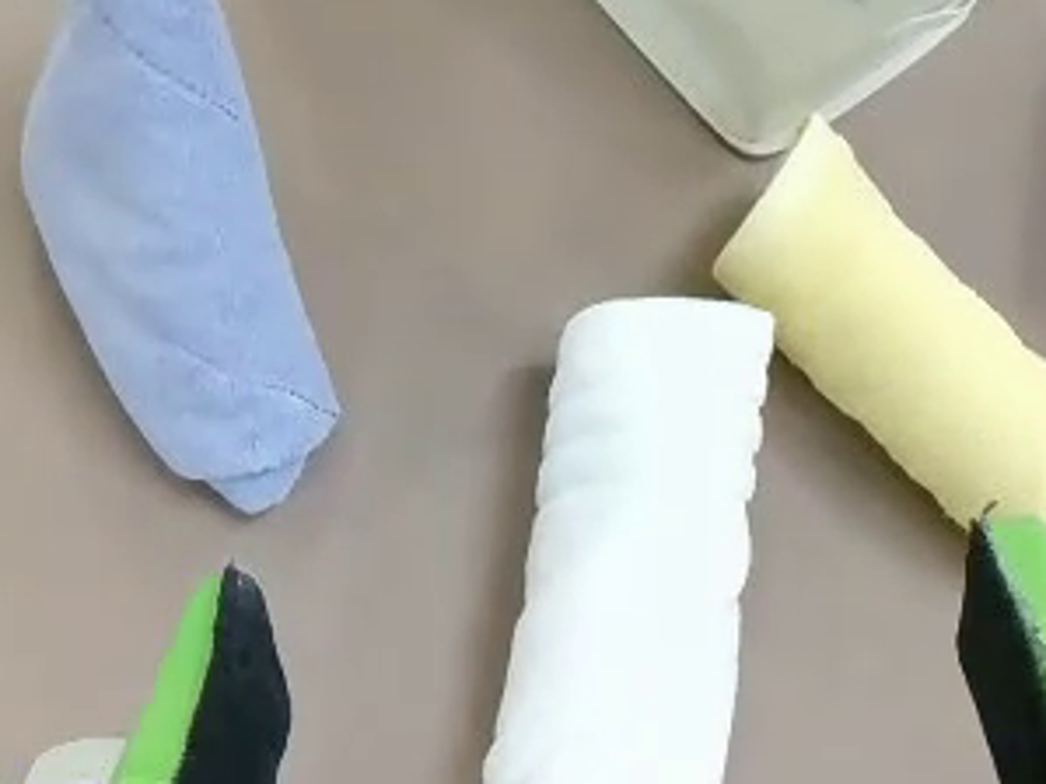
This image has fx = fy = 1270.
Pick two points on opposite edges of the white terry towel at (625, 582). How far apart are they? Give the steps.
Real size ≈ 8.0 cm
Edges: (526, 568), (737, 598)
Apparent size = √((737 - 526)² + (598 - 568)²) = 213 px
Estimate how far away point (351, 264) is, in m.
0.55
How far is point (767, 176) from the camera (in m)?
0.62
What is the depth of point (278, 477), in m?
0.47
